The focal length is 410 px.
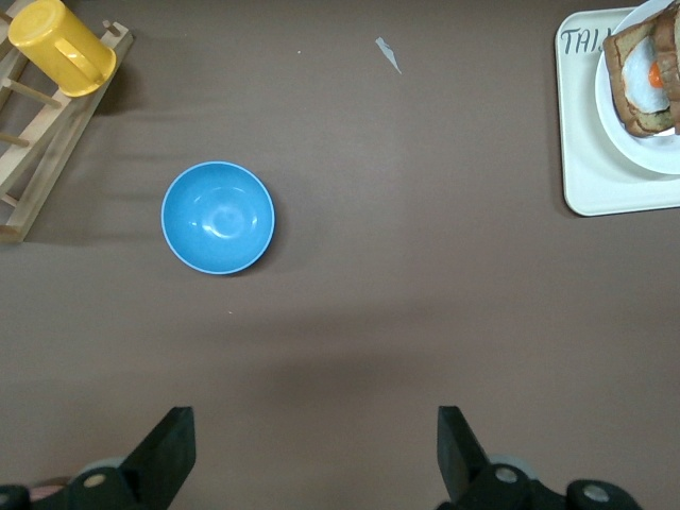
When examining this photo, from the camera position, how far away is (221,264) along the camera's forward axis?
0.52 m

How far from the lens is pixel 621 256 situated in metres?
0.57

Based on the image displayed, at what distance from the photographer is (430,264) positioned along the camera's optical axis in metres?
0.56

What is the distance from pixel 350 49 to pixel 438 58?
0.12 metres

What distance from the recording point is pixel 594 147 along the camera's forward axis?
0.55 metres

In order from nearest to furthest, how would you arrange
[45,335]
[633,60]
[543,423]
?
[633,60], [45,335], [543,423]

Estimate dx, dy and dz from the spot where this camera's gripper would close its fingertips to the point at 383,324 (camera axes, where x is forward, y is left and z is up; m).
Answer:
(0.397, -0.064, -0.026)

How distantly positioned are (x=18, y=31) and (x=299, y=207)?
346 millimetres

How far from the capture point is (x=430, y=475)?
58.0 cm

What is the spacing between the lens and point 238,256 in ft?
1.74

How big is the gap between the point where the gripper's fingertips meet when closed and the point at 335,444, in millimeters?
452

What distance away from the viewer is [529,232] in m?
0.56

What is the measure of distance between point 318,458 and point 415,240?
1.088ft

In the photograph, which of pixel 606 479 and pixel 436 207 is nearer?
pixel 436 207

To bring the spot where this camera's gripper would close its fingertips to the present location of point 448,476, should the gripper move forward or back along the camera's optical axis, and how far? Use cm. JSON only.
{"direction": "back", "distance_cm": 3.1}

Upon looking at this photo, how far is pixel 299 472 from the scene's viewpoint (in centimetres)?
57.2

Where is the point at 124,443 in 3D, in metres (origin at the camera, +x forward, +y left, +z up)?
(0.560, 0.300, -0.253)

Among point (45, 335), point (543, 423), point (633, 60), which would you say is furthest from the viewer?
point (543, 423)

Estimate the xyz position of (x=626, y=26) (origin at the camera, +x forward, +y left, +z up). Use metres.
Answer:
(0.510, -0.353, 0.292)

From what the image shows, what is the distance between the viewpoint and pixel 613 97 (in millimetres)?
534

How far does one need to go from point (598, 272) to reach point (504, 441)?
0.893 ft

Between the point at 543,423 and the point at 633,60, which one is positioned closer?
the point at 633,60

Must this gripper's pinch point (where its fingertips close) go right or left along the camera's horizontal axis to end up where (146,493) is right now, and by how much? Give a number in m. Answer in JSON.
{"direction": "left", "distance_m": 0.045}

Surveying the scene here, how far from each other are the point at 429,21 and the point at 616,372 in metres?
0.55

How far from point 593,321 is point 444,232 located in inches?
9.78

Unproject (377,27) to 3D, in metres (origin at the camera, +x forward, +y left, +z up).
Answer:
(0.531, -0.044, 0.303)
